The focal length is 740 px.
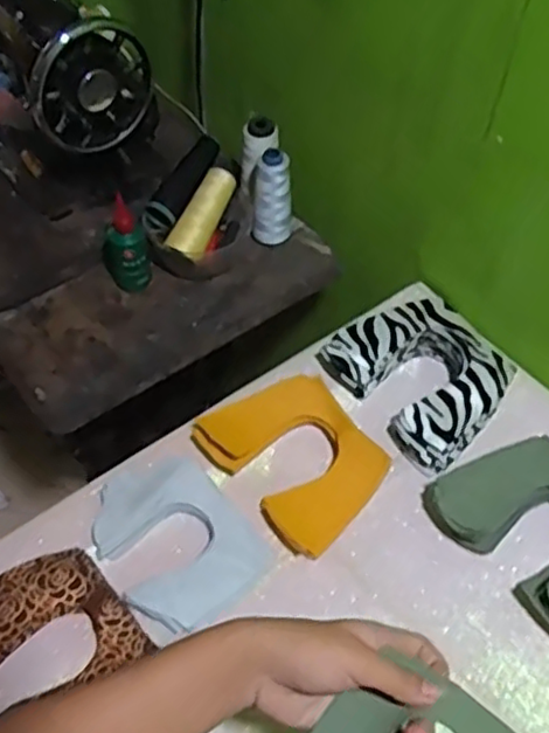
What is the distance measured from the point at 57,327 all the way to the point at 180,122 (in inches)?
13.07

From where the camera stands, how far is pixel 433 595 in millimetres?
633

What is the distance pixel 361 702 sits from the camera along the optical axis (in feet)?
1.375

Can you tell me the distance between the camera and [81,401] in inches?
29.72

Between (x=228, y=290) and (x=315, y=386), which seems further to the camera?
(x=228, y=290)

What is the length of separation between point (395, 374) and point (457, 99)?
0.866ft

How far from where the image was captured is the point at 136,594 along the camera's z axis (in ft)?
2.056

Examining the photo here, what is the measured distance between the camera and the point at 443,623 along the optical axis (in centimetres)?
61.7

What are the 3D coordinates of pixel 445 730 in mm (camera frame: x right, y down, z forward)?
(94, 200, 403)

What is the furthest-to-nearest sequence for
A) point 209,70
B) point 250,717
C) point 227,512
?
point 209,70 > point 227,512 > point 250,717

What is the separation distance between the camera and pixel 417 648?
0.449 metres

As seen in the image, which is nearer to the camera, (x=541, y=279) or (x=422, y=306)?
(x=541, y=279)

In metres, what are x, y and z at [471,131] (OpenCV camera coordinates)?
(0.180, -0.214, 0.700)

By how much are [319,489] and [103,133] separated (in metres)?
0.466

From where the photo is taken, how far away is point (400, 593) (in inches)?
24.92

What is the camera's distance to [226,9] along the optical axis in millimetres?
925

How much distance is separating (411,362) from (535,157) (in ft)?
0.741

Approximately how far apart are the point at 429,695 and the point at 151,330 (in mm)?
510

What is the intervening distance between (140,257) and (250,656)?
1.704ft

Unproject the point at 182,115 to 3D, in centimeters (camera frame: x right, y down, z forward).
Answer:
(-11.7, -31.9, 96.2)

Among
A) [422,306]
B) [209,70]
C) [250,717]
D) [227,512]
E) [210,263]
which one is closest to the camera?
[250,717]

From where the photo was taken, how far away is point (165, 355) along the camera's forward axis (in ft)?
2.608

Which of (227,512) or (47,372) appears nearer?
(227,512)
